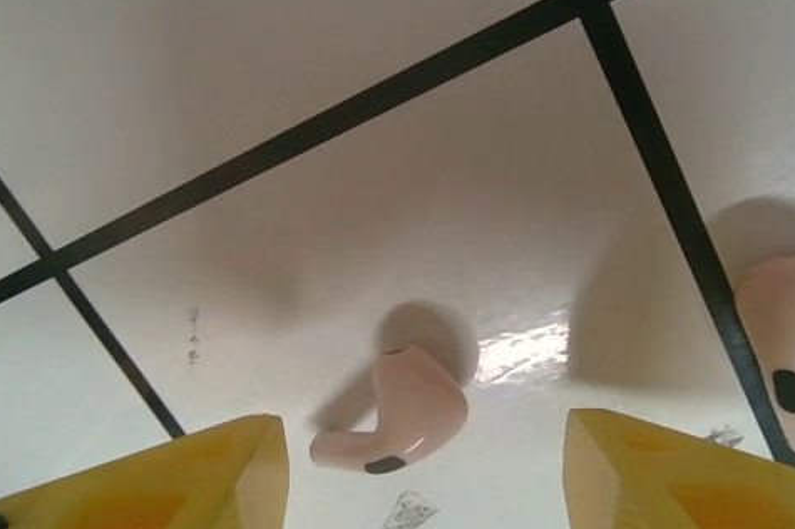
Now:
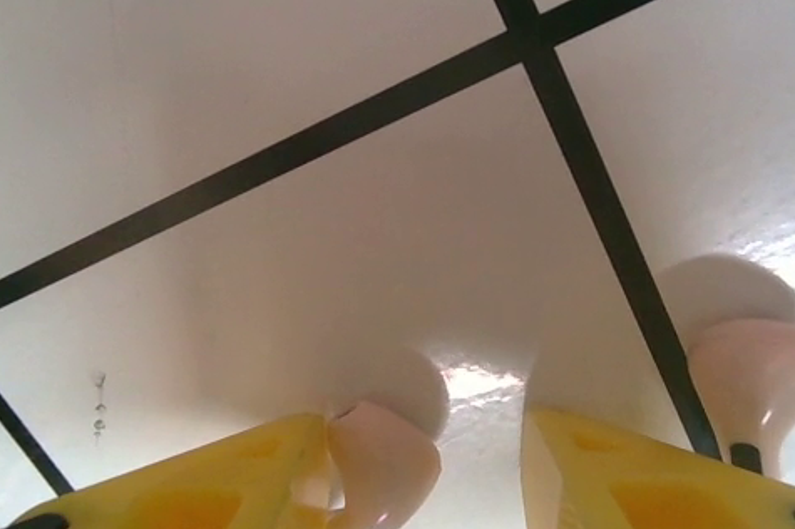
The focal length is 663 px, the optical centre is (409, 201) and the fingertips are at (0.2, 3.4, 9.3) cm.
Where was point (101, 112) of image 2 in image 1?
[193, 73]
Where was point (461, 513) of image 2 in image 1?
[518, 439]
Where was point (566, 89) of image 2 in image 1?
[621, 42]
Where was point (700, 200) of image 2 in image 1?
[750, 145]
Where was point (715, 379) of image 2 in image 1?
[760, 313]
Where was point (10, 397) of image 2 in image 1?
[117, 332]
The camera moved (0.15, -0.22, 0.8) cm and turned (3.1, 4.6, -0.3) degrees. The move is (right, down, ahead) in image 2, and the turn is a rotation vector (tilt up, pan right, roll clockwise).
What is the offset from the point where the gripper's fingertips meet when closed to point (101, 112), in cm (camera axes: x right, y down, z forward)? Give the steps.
Match in image 1: (193, 73)
Lens distortion: small
Without the rotation = (193, 73) rotated by (-3.1, -4.6, 0.3) degrees = (135, 105)
Parallax in x = 135 - 101 = 34 px
Pixels from centre = 135 - 409 = -274 px
Depth = (focal length * move right - pixels from centre * move ahead) / parallax = (663 * 0.15 - (-274) * 0.8) / 34 = (99.45 - (-219.2)) / 34 = 318.65 / 34 = 9.4 cm
Right of the camera = (x - centre x) * depth / focal length = (101 - 409) * 9.4 / 663 = -4.4 cm
Down from the camera = (y - centre y) * depth / focal length = (112 - 201) * 9.4 / 663 = -1.3 cm
From the fingertips = (right, down, depth) - fingertips = (-4.4, -1.3, 9.4) - (0.2, 3.4, 9.3) = (-4.6, -4.7, 0.1) cm
Would closing now pinch that exact spot? no
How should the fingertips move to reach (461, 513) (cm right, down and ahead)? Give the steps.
Match in image 1: (518, 439)
Lens distortion: small
Without the rotation = (518, 439) rotated by (-3.1, -4.6, 0.3) degrees = (464, 478)
Parallax in y = 478 - 513 = -35 px
Pixels from centre = 478 - 201 = 277 px
Depth = (focal length * move down - pixels from centre * move ahead) / parallax = (663 * (-0.22) - 277 * 0.8) / (-35) = (-145.86 - 221.6) / (-35) = -367.46 / (-35) = 10.5 cm
Right of the camera = (x - centre x) * depth / focal length = (461 - 409) * 10.5 / 663 = 0.8 cm
Down from the camera = (y - centre y) * depth / focal length = (513 - 201) * 10.5 / 663 = 4.9 cm
From the fingertips = (right, down, depth) - fingertips = (0.8, 4.9, 10.5) - (0.2, 3.4, 9.3) = (0.6, 1.5, 1.2) cm
Would closing now pinch that exact spot? no
